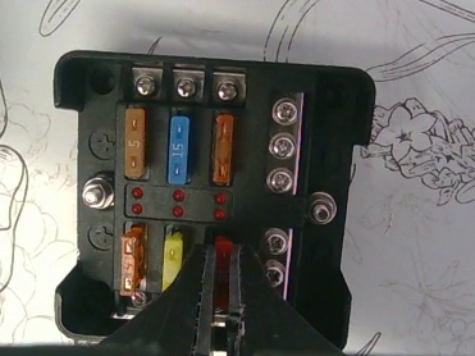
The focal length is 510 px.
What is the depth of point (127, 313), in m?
0.160
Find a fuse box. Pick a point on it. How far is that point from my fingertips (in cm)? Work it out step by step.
Where the fingertips would meet: at (208, 258), depth ≈ 14.9 cm
Fuse box: at (205, 150), depth ≈ 14.8 cm
Ahead = object depth - fingertip depth = 14.8 - 14.9 = -0.1 cm
Right of the fingertips ≈ -0.1 cm
Down from the fingertips ≈ -3.2 cm
Total distance = sqrt(ahead^2 + right^2 + down^2) = sqrt((-0.1)^2 + (-0.1)^2 + (-3.2)^2) = 3.2 cm
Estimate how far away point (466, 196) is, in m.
0.173
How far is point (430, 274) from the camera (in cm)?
17.9
